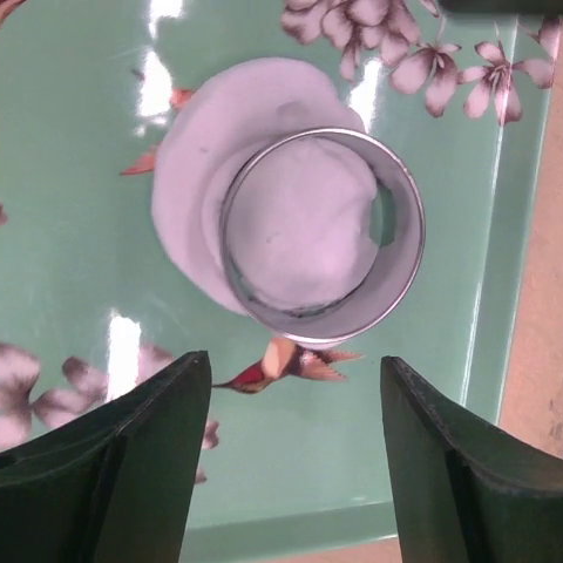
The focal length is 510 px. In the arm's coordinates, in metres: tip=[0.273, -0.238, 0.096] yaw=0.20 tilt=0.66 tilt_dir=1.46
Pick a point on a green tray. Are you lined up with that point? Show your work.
Green tray: pixel (21, 272)
Spot straight below the gripper: (260, 304)
Error right in the image ≈ -0.093 m
Error up in the image ≈ 0.018 m
Image right, in the arm's axes = (cos(yaw), sin(yaw)) = (cos(0.20), sin(0.20)) = (0.980, 0.199)
Image up, in the arm's axes = (-sin(yaw), cos(yaw)) = (-0.199, 0.980)
Move = error right × image right + error up × image up = -0.093 × (0.980, 0.199) + 0.018 × (-0.199, 0.980) = (-0.095, -0.001) m
Target = tip + move = (0.273, -0.238) + (-0.095, -0.001) = (0.178, -0.239) m
Distance to move = √((-0.095)² + (-0.001)²) = 0.095 m
Lined up (within 0.02 m)? 0.095 ≥ 0.02, so no
